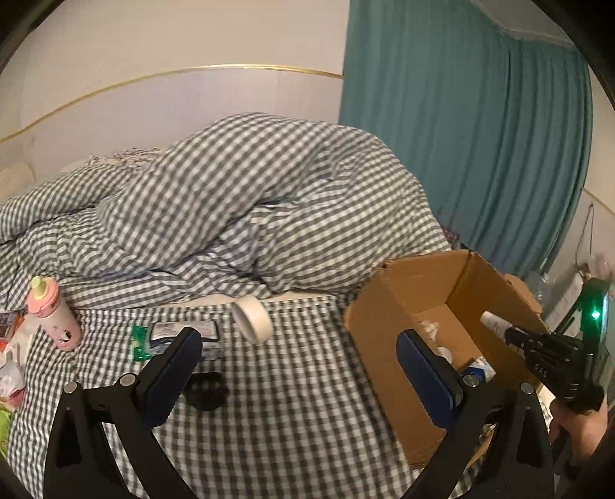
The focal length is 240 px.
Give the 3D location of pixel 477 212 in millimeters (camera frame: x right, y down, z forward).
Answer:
(1721, -482, 1772)

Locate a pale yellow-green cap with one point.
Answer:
[40,288]

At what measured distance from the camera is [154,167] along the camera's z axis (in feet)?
1.02

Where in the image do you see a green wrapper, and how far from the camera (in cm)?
[139,342], 32.2 cm

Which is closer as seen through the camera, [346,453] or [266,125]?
[346,453]

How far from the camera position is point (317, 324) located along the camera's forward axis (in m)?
0.42

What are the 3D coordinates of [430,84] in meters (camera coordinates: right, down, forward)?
(0.862, -1.170, 1.036)

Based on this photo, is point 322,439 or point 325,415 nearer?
point 322,439

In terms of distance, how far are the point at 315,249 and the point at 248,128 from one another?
240 millimetres

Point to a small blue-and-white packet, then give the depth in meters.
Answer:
[479, 367], 0.294 meters

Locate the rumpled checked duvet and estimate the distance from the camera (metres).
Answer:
(238, 200), 0.362 metres

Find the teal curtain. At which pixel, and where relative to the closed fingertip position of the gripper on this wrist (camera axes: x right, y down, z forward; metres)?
(461, 154), offset (1.288, -0.893, 1.266)

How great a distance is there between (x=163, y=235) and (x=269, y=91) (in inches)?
38.37

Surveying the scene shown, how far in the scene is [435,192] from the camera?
1595 mm

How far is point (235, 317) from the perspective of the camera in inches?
15.49

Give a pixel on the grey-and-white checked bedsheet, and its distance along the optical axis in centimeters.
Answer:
(292,388), 31.7 centimeters

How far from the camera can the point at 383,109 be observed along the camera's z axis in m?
1.12

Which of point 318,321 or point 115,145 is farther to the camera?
point 115,145

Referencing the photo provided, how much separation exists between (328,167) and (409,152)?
125.8 cm

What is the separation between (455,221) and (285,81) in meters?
1.80

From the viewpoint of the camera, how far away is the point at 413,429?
0.20 m

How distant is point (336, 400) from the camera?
0.30 m

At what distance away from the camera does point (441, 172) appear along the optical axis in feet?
4.89
